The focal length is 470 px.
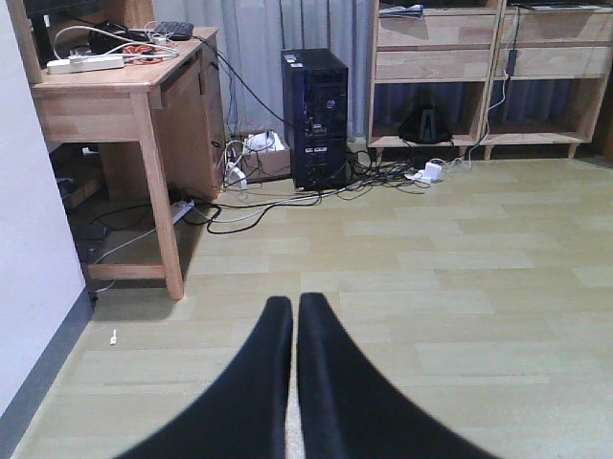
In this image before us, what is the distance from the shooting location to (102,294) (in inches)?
64.20

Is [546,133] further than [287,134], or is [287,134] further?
[546,133]

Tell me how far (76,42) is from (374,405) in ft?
5.662

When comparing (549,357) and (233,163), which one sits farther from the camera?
(233,163)

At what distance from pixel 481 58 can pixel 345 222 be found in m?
1.098

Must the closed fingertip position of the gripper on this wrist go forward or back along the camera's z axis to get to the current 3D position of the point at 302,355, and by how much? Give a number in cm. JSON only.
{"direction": "back", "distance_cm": 1.9}

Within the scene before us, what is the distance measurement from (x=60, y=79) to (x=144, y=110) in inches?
9.52

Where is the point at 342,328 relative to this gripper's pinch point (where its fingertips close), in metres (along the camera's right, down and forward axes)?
(0.009, -0.006, -0.022)

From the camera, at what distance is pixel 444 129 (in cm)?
257.2

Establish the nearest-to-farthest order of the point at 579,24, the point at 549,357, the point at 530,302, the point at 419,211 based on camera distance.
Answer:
the point at 549,357
the point at 530,302
the point at 419,211
the point at 579,24

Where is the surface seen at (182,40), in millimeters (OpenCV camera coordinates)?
(-448, -669, 1881)

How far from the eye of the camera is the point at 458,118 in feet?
9.317

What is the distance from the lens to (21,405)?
1144 millimetres

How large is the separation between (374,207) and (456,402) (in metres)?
1.084

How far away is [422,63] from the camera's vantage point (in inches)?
93.00

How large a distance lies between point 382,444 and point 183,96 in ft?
6.851

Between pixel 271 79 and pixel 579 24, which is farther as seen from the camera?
pixel 271 79

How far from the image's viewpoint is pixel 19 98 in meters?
1.160

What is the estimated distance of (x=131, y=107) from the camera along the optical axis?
1.303 meters

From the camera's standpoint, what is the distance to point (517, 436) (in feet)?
3.670

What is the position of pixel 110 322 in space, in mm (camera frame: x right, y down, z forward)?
(-582, 355, 1501)

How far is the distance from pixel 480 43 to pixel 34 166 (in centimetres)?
202.5

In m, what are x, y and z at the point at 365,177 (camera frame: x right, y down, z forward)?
(0.358, -0.168, 2.451)

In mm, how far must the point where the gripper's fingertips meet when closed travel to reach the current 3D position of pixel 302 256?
1701

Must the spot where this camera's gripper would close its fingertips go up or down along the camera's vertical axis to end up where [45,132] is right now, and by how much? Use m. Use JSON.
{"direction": "up", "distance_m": 0.245}

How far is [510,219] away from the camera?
2.042 meters

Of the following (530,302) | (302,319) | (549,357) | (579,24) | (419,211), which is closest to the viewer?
(302,319)
